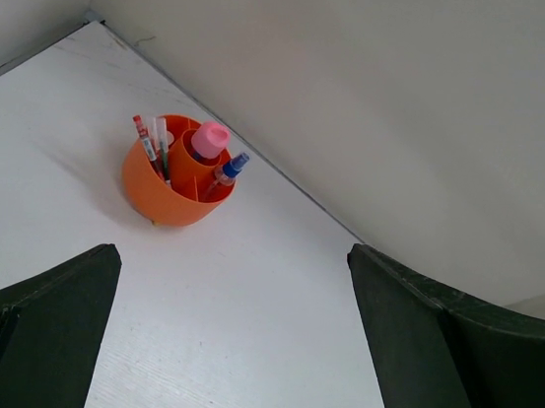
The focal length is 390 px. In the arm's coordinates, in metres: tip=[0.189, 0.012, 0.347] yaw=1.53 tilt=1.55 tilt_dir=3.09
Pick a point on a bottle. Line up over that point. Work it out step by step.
Bottle: pixel (225, 173)
Spot straight below the gripper: (25, 401)
Offset right in the picture ≈ 0.136 m
Offset up in the picture ≈ 0.282 m
Picture right, in the arm's axes = (cos(yaw), sin(yaw)) = (cos(1.53), sin(1.53)) = (0.041, 0.999)
Picture up, in the arm's axes = (-sin(yaw), cos(yaw)) = (-0.999, 0.041)
Move = offset right * picture right + offset up * picture up = 0.136 * (0.041, 0.999) + 0.282 * (-0.999, 0.041) = (-0.276, 0.147) m
Target = tip + move = (0.189, 0.012) + (-0.276, 0.147) = (-0.087, 0.159) m
Distance to move = sqrt((-0.276)^2 + 0.147^2) = 0.313 m
Lined up already (within 0.02 m)? 0.313 >= 0.02, so no
